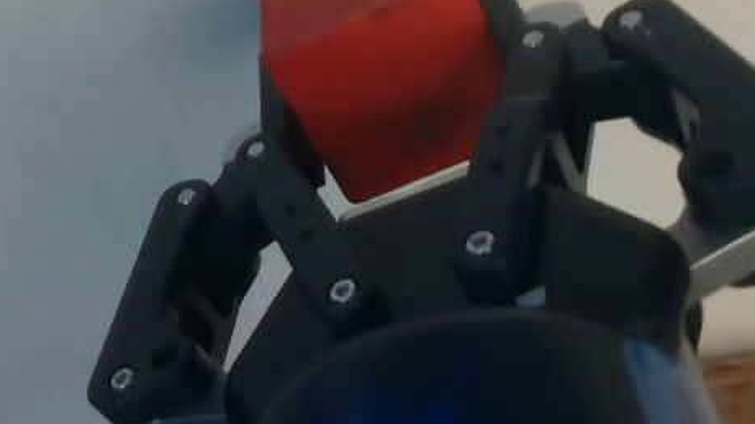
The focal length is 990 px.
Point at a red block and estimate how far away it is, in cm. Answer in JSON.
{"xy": [380, 54], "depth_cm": 19.3}
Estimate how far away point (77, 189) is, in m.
0.37
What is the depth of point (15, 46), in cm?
33.3
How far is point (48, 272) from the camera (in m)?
0.39
